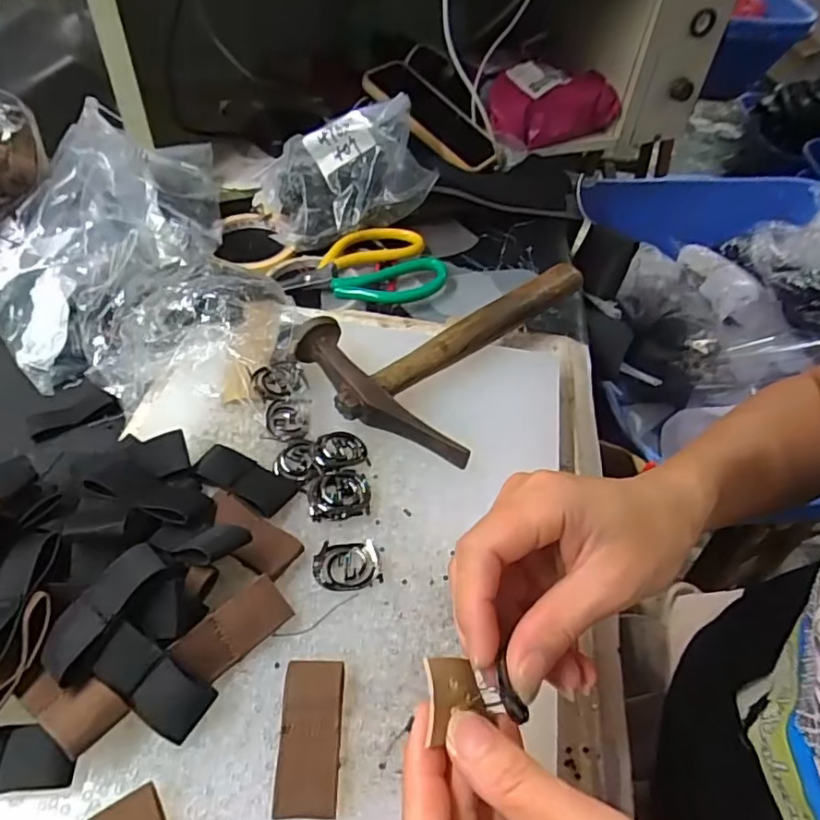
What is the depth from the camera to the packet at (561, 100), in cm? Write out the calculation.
Edges: (486, 105), (620, 105)
Real size across the view: about 16.3 cm
Size in pixels = 620 - 486 = 134 px
Focal length: about 600 px
Depth = focal length * real size / size in pixels = 600 * 16.3 / 134 = 73.0 cm
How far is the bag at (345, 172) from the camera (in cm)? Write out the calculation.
Edges: (256, 210), (411, 152)
Real size across the view: about 16.0 cm
Size in pixels = sqrt((411 - 256)^2 + (210 - 152)^2) = 165 px
Depth = focal length * real size / size in pixels = 600 * 16.0 / 165 = 58.2 cm
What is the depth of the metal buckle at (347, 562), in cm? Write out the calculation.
Edges: (312, 565), (380, 565)
Real size across the view: about 3.6 cm
Size in pixels = 380 - 312 = 68 px
Depth = focal length * real size / size in pixels = 600 * 3.6 / 68 = 31.8 cm
